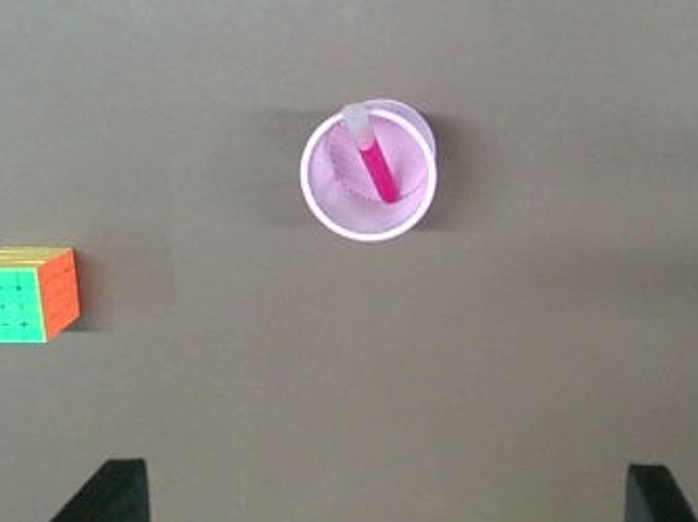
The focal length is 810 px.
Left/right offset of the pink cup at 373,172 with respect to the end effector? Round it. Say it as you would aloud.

Four centimetres left

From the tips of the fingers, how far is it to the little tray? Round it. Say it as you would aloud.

No little tray visible

